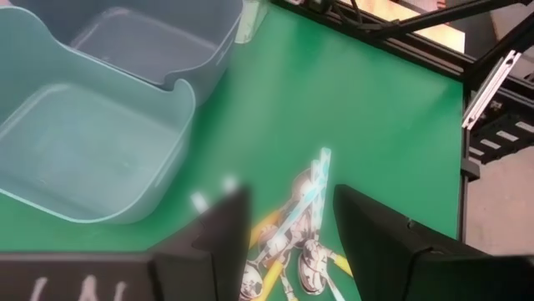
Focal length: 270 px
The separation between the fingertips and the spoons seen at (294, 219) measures 26.3 centimetres.
